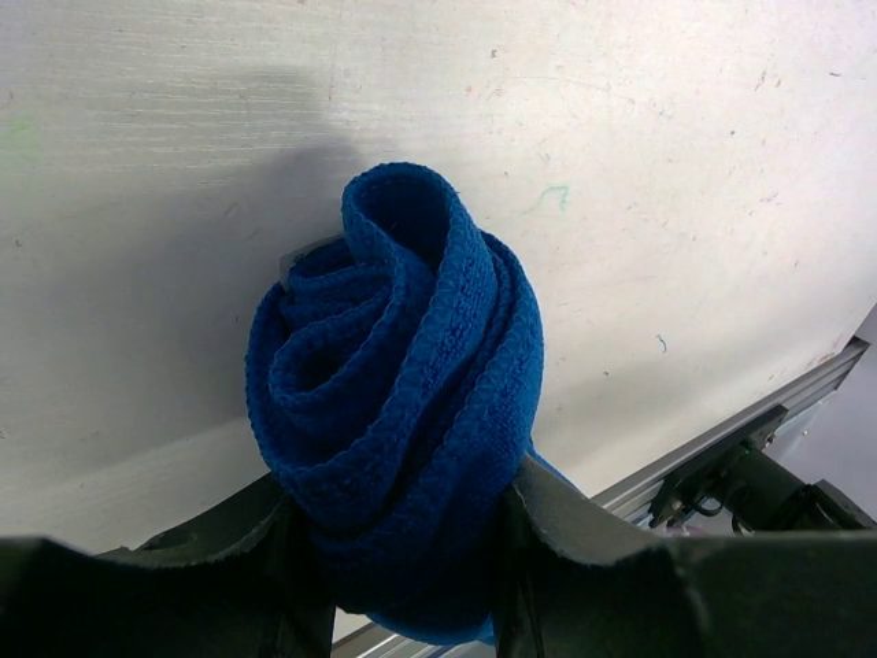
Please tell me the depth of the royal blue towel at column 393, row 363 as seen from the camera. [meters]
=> Close to 0.090 meters.
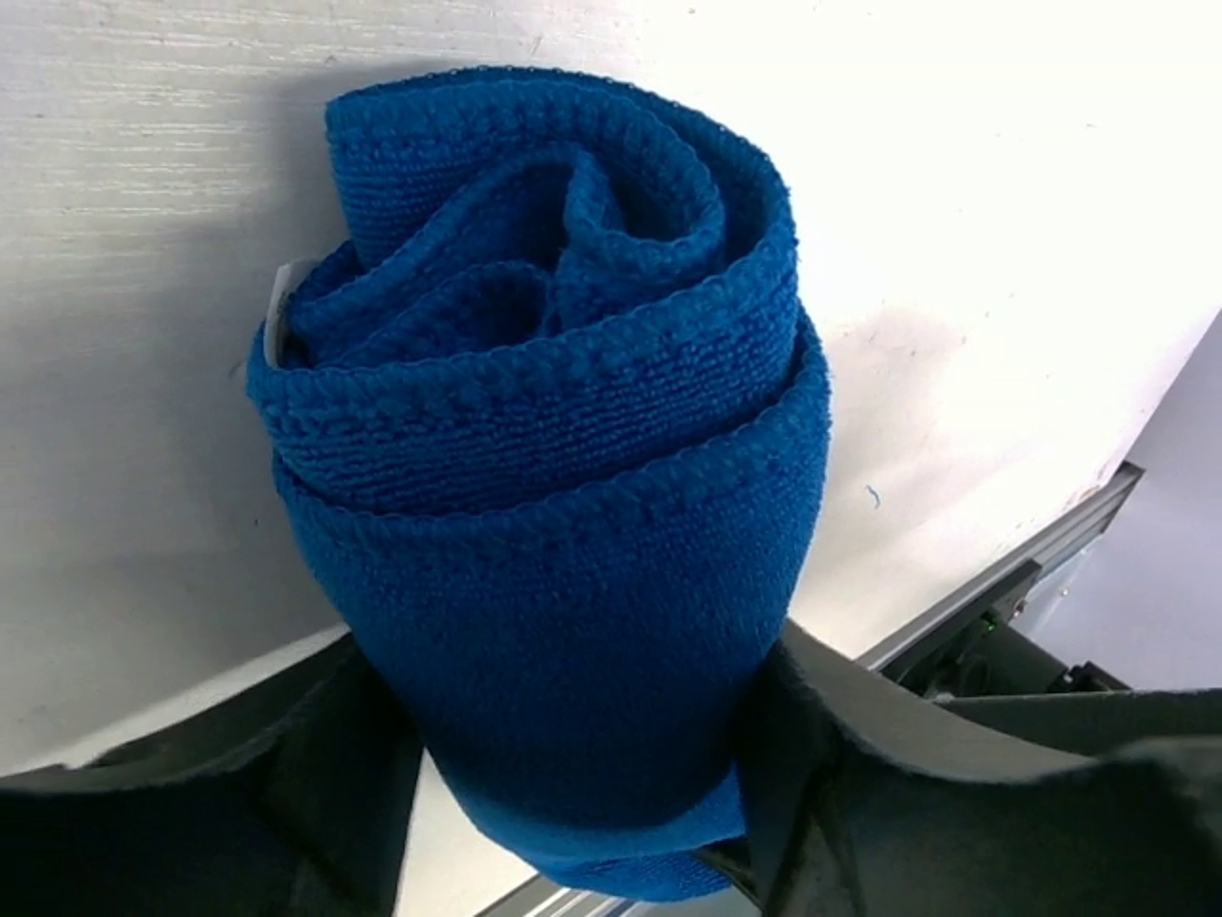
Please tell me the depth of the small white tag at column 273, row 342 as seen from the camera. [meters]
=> Close to 0.084 meters.
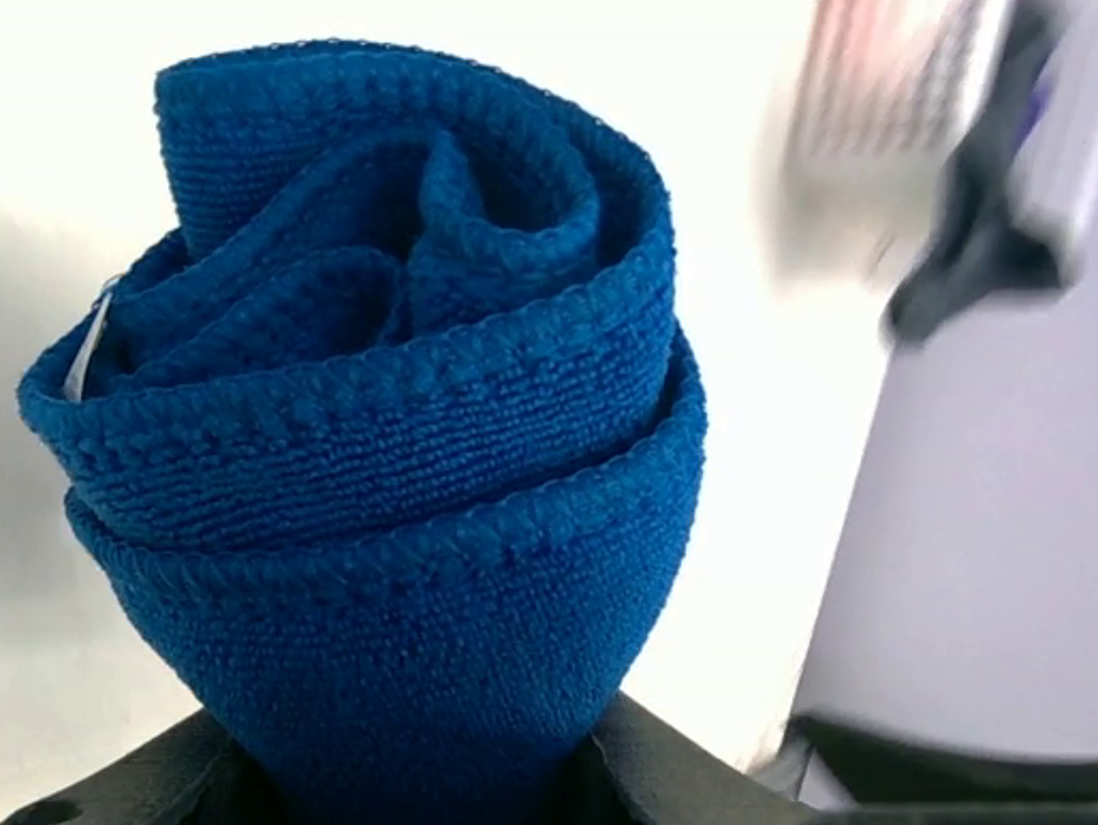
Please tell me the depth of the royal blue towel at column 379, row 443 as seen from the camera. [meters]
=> Close to 0.064 meters.
